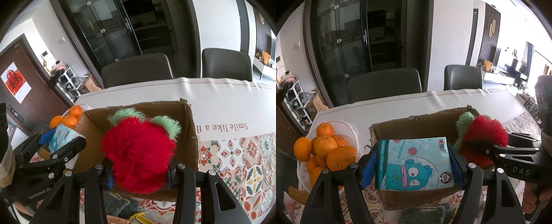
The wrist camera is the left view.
**At what distance from the camera does the tablecloth at 224,110 appear? Give it in millimeters.**
275 millimetres.

**distance from camera to point 124,203? Give it in millimeters.**
189 millimetres.

**Please verify whether the lens is less than 200 millimetres from point 143,75.**
No.

**What distance is point 176,181 from the camera at? Give it in millimeters.**
64 millimetres.

**If I drew a straight line from point 176,181 to the tablecloth at 224,110, how long would it be? Give it in millimeters.**
343 millimetres.

